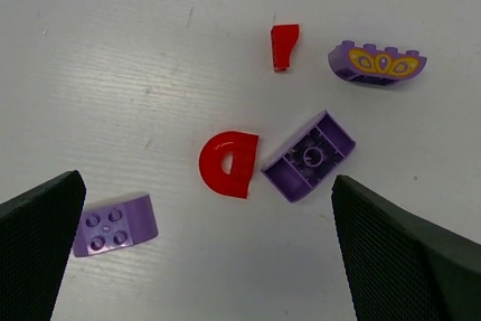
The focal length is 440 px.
Which of the gripper's sides, right or left, faces away from the light purple brick at (114, 227) from the wrist camera's view?
Answer: Right.
Right or left: which direction should I push the light purple brick at (114, 227) to close its gap with the photo's centre line?
Answer: Right.
